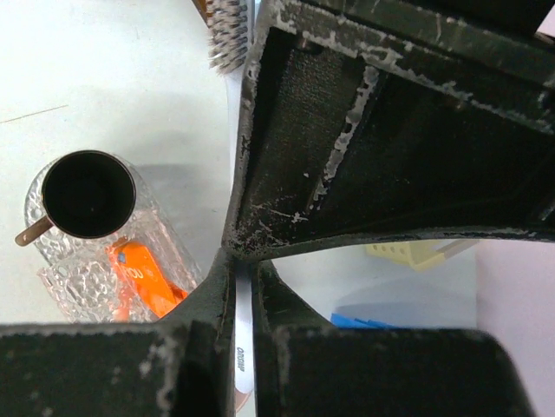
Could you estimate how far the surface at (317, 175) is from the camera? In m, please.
approx. 0.093m

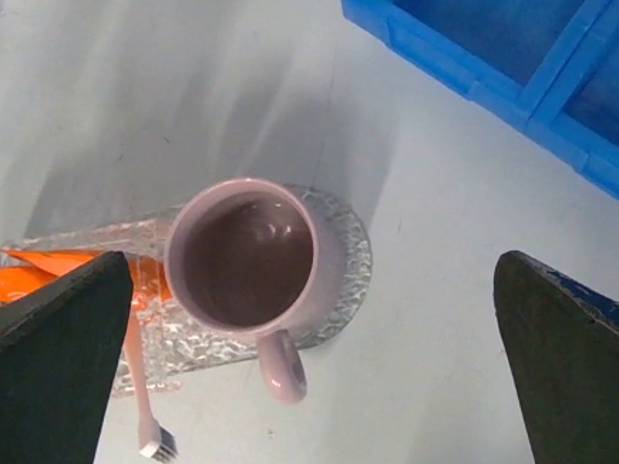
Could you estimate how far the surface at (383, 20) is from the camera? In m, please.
approx. 0.404m

